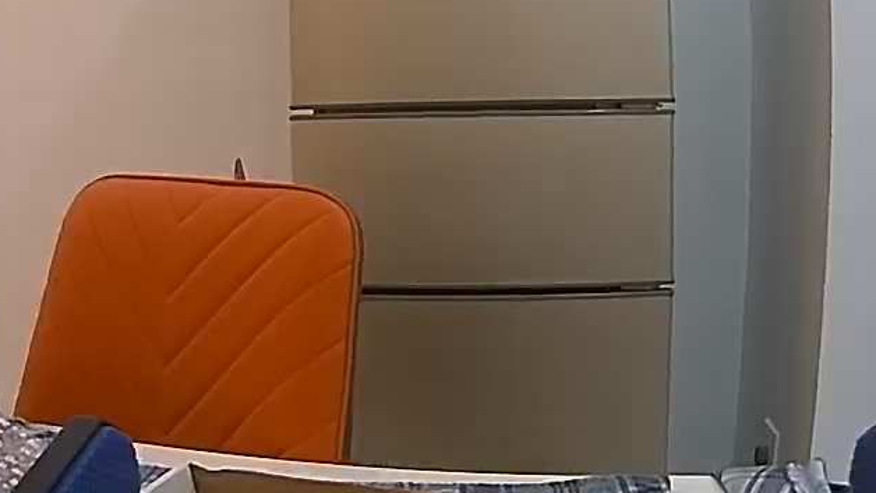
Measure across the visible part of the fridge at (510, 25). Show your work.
Actual span ≈ 51.3 cm
Edges: (292, 25), (668, 25)
Apparent span = 668 - 292 = 376 px
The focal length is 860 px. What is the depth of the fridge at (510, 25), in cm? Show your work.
Distance from the camera = focal length * actual span / apparent span = 860 * 51.3 / 376 = 117.3 cm
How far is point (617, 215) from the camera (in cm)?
114.4
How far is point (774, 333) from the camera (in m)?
1.47
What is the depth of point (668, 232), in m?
1.15
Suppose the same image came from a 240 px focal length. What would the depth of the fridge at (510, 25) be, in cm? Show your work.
Distance from the camera = focal length * actual span / apparent span = 240 * 51.3 / 376 = 32.7 cm
